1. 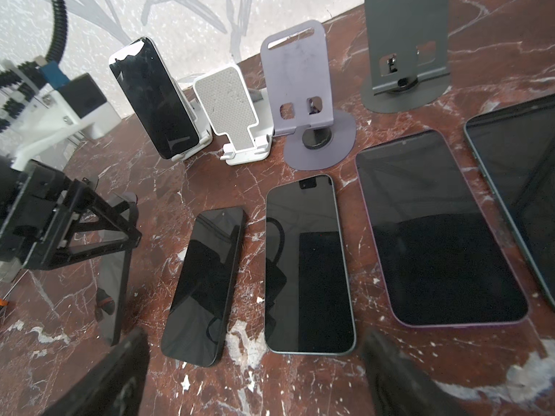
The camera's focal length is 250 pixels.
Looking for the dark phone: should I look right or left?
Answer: left
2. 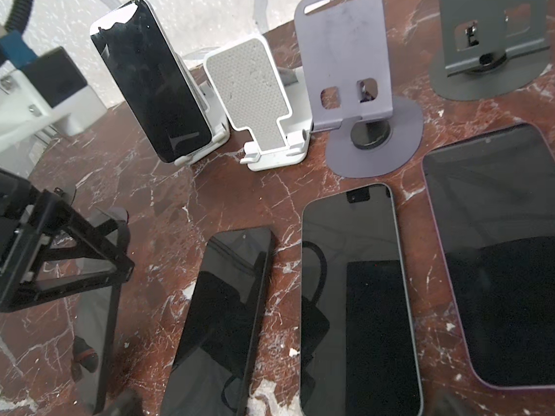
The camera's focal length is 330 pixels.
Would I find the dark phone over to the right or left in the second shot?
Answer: left
